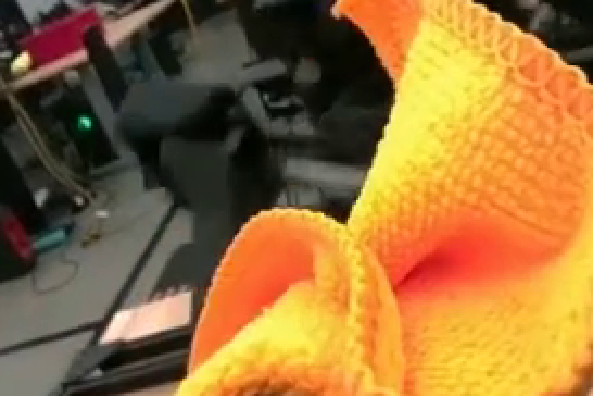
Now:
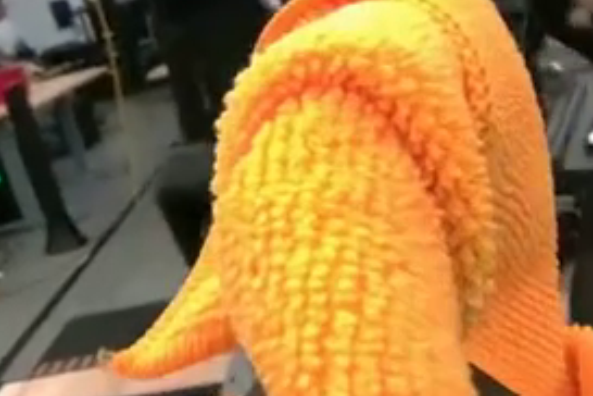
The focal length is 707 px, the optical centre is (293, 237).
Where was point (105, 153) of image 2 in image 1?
[187, 83]
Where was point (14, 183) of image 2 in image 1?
[105, 125]
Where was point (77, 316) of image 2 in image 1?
[181, 244]
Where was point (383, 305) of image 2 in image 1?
moved
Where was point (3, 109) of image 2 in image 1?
[83, 54]
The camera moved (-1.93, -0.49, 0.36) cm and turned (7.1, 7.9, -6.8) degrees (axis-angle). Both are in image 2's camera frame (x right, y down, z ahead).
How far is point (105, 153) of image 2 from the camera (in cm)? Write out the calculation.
Same point in image 1: (187, 83)
Lens distortion: small
Corrected for the turn = (187, 83) rotated by (-7.1, -7.9, 6.8) degrees = (102, 152)
Shift in x = 102 - 105 = -3 px, too small to triangulate
Depth by eye: about 556.2 cm
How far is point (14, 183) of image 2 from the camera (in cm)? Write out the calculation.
Same point in image 1: (105, 125)
Lens distortion: small
Corrected for the turn = (105, 125) rotated by (-7.1, -7.9, 6.8) degrees = (10, 182)
Shift in x = 10 - 14 = -4 px, too small to triangulate
Depth by eye: about 462.1 cm
